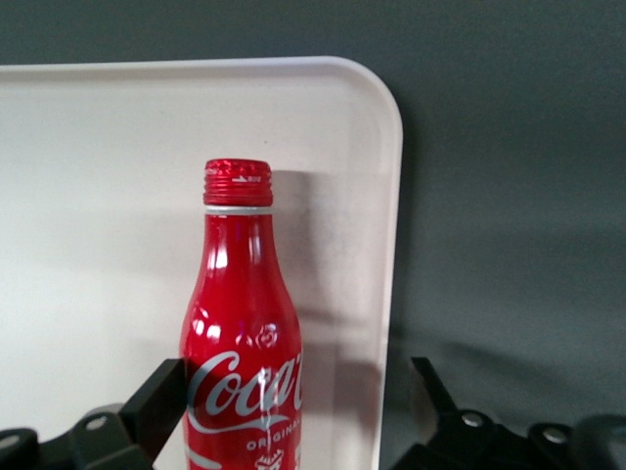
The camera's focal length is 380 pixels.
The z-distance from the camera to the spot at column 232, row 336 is 13.4 cm.
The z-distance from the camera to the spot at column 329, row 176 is 18.2 cm.
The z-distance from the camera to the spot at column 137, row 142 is 20.1 cm.
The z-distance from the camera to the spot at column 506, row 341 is 17.3 cm.
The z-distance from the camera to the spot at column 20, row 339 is 22.6 cm.
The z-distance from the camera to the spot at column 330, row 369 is 19.0 cm.
